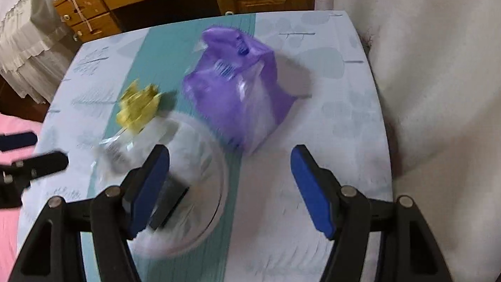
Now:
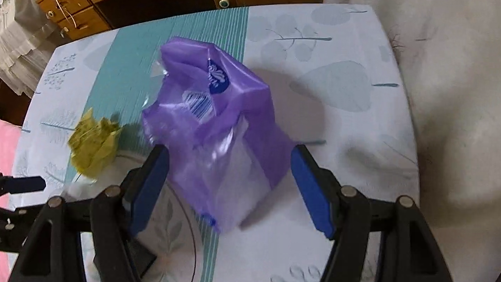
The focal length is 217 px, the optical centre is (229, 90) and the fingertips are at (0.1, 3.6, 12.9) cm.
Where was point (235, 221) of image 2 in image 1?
[253, 144]
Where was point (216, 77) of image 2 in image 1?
[241, 47]
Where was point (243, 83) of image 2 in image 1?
[259, 49]
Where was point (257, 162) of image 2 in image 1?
[268, 98]
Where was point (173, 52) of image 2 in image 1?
[212, 34]
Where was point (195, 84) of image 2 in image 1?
[224, 56]
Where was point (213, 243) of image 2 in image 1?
[237, 164]
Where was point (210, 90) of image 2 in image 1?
[238, 54]
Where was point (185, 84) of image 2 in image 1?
[218, 56]
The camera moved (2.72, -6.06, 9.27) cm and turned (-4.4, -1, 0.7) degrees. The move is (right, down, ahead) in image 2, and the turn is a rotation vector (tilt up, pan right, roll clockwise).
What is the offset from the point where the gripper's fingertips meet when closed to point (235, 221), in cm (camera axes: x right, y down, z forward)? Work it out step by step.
Same point in image 1: (253, 144)
Lens distortion: too large to triangulate
Depth by eye ≈ 15.0 cm
Right of the camera ≈ 0.4 cm
Down from the camera ≈ 10.4 cm
From the fingertips = (right, down, depth) − fingertips = (0.4, 10.4, 15.0) − (0.1, 3.6, 12.9) = (0.3, 6.8, 2.1) cm
Would closing now pinch that exact spot? no
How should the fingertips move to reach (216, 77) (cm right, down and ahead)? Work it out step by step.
Same point in image 1: (241, 47)
Lens distortion: small
Corrected for the turn = (241, 47) rotated by (4.4, 1, -0.7) degrees = (244, 29)
Shift in y = 29 − 77 = -48 px
Pixels from centre = 29 − 90 = -61 px
Depth = (focal length × move down − pixels from centre × move ahead) / shift = (217 × (-6.06) − (-61) × 9.27) / (-48) = (-1315.02 − (-565.47)) / (-48) = -749.55 / (-48) = 15.6 cm
Right of the camera = (x − centre x) × depth / focal length = (216 − 229) × 15.6 / 217 = -0.9 cm
Down from the camera = (y − centre y) × depth / focal length = (77 − 90) × 15.6 / 217 = -0.9 cm
From the fingertips = (right, down, depth) − fingertips = (-0.9, -0.9, 15.6) − (0.1, 3.6, 12.9) = (-1.0, -4.5, 2.7) cm
Would closing now pinch that exact spot? no
